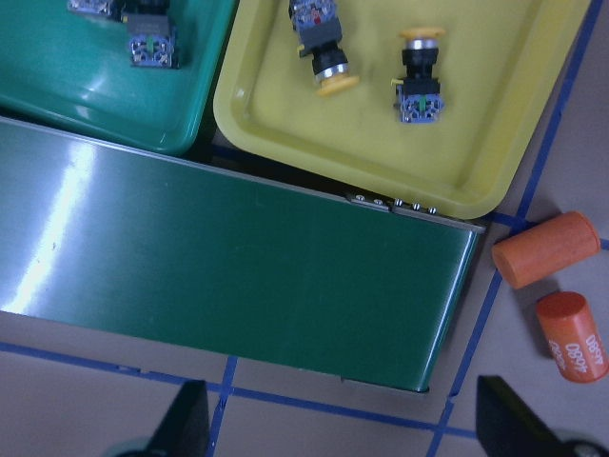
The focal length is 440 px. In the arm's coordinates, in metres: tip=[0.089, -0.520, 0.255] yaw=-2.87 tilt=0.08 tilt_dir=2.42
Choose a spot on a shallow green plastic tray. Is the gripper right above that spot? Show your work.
Shallow green plastic tray: at (68, 75)
Where the gripper would land: (310, 257)
Error right in the image ≈ -0.199 m
Error up in the image ≈ 0.150 m
Image right, in the arm's axes = (cos(yaw), sin(yaw)) = (cos(-2.87), sin(-2.87)) = (-0.963, -0.268)
Image up, in the arm's axes = (-sin(yaw), cos(yaw)) = (0.268, -0.963)
Move = error right × image right + error up × image up = -0.199 × (-0.963, -0.268) + 0.150 × (0.268, -0.963) = (0.232, -0.091) m
Target = tip + move = (0.089, -0.520) + (0.232, -0.091) = (0.321, -0.611) m
Distance to move = √(0.232² + (-0.091)²) = 0.249 m
Lined up (within 0.02 m)? 0.249 ≥ 0.02, so no
